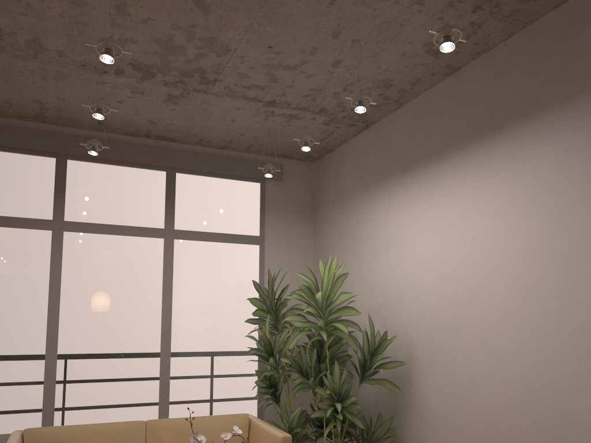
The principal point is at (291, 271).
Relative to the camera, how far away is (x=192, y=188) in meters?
5.27

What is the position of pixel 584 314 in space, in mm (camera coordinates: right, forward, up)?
(1560, 2712, -233)

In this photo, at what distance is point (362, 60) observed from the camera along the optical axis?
357 centimetres

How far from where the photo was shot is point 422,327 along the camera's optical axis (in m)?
3.95

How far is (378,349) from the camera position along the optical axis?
3.90 meters

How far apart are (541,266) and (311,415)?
1.98m

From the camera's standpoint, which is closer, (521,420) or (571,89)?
(571,89)

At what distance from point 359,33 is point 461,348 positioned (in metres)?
2.20

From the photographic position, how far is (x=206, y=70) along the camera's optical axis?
3.73 metres

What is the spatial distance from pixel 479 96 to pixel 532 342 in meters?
1.70

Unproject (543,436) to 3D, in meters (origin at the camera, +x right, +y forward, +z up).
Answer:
(1.44, 2.91, -0.94)

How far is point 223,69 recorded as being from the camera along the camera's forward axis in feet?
12.2

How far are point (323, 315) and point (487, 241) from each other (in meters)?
1.35

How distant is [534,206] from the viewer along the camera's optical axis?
304 centimetres

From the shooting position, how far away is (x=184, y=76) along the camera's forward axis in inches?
150

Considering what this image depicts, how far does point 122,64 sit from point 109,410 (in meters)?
3.04

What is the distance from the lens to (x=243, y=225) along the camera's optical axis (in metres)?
5.47

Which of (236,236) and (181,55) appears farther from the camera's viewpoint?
(236,236)

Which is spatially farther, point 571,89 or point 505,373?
point 505,373

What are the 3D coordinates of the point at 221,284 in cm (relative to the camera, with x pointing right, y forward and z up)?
(-73, 531, -14)

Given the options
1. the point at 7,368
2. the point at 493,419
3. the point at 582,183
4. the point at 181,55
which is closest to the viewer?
the point at 582,183

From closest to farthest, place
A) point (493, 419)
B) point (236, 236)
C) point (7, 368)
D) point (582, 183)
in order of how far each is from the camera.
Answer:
point (582, 183), point (493, 419), point (7, 368), point (236, 236)

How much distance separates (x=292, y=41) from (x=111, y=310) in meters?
2.98
